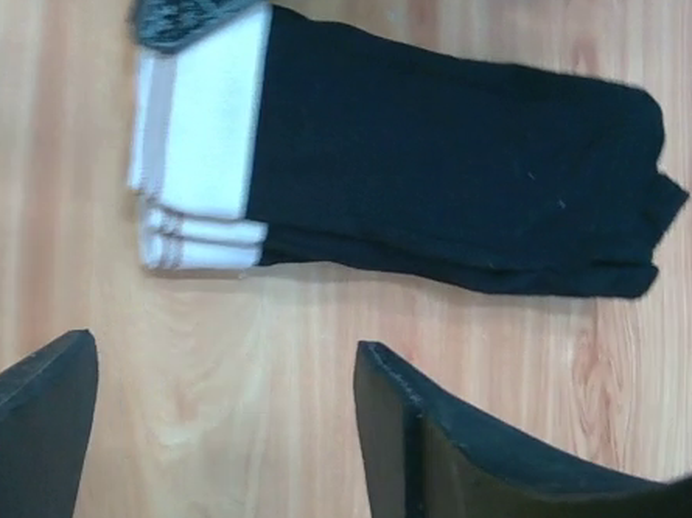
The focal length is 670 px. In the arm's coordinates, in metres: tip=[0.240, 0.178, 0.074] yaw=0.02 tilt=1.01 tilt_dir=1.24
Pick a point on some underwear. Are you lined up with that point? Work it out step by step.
Underwear: pixel (454, 161)
Where the gripper would land if it went straight down: (132, 340)
Error right in the picture: about 0.114 m
Error up in the picture: about 0.062 m
Picture right, in the arm's axes = (cos(yaw), sin(yaw)) = (cos(0.02), sin(0.02)) = (1.000, 0.020)
Picture up, in the arm's axes = (-sin(yaw), cos(yaw)) = (-0.020, 1.000)
Move = error right * picture right + error up * picture up = 0.114 * (1.000, 0.020) + 0.062 * (-0.020, 1.000) = (0.113, 0.064) m
New position = tip + move = (0.240, 0.178) + (0.113, 0.064) = (0.353, 0.242) m
Length of the move = sqrt(0.113^2 + 0.064^2) = 0.130 m
Lined up (within 0.02 m)? 0.130 >= 0.02, so no
